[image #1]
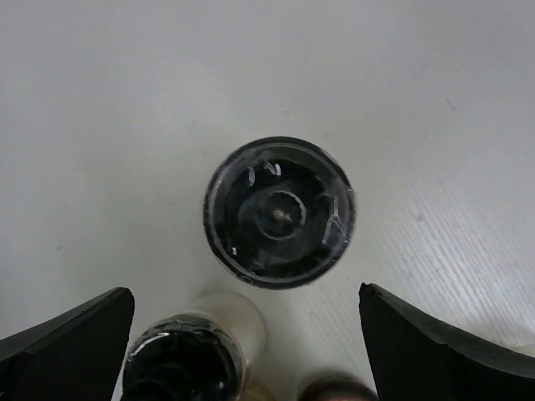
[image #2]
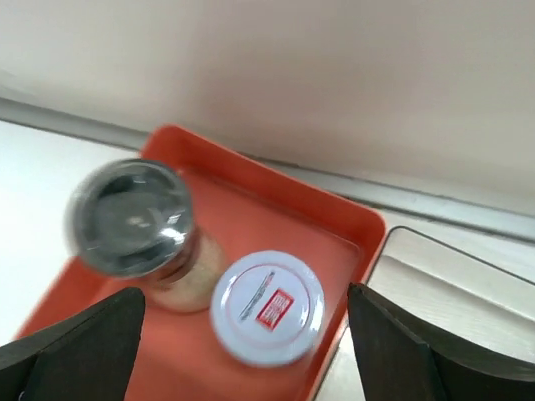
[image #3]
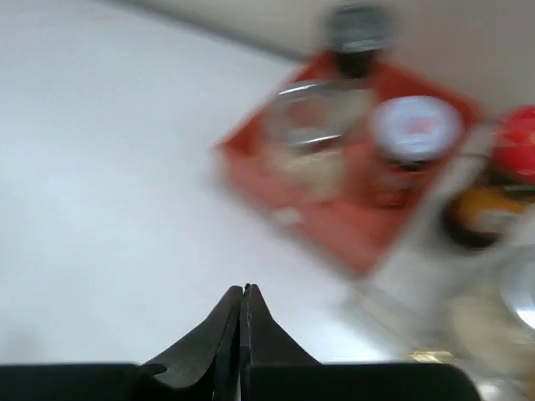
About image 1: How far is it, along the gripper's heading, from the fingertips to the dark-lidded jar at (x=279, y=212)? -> 31 millimeters
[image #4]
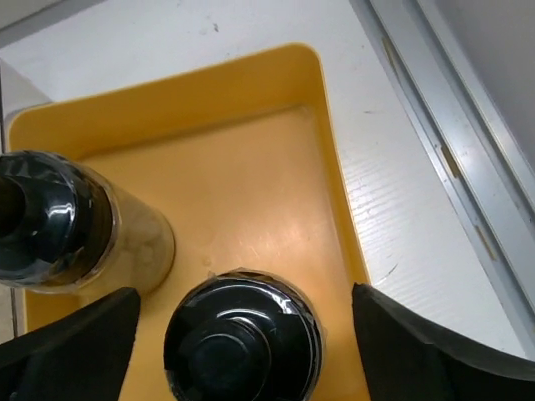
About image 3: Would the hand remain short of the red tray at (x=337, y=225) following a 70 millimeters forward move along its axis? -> yes
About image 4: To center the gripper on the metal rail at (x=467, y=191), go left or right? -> right
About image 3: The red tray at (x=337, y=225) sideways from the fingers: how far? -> right 70 millimeters
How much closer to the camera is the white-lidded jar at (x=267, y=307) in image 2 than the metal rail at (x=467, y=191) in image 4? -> 47 millimeters
